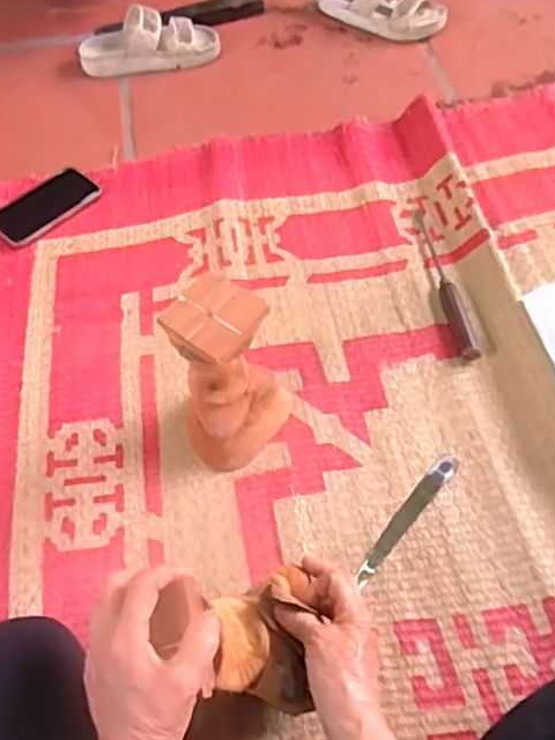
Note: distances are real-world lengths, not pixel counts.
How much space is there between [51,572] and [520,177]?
30.33 inches

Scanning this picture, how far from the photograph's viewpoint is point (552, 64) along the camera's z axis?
1.022 metres

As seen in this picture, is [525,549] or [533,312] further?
[533,312]

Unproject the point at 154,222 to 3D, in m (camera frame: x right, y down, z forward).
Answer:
(-0.168, -0.201, 0.902)

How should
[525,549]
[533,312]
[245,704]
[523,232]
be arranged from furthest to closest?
[523,232] → [533,312] → [525,549] → [245,704]

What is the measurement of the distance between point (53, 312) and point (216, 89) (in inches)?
19.13

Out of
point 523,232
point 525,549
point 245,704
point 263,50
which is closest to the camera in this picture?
point 245,704

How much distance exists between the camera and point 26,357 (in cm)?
77.8

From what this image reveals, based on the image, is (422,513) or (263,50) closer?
(422,513)

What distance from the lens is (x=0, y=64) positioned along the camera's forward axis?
1.086 m

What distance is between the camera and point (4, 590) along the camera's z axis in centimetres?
65.3

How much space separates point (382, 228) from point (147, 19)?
522 mm

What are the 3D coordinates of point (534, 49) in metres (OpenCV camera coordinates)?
(0.410, -0.511, 1.044)

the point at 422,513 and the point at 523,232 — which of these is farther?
the point at 523,232

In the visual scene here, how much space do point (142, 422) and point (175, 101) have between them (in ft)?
1.867

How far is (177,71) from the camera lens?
106.8 centimetres

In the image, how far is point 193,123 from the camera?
102.2cm

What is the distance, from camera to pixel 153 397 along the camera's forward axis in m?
0.758

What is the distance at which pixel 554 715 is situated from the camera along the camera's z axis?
1.632 feet

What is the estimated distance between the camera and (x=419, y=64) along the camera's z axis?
104.4 cm

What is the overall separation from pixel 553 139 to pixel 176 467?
2.299ft

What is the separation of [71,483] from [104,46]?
755 mm

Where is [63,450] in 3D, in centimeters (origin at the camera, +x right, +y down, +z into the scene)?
(-23.1, 8.6, 71.6)
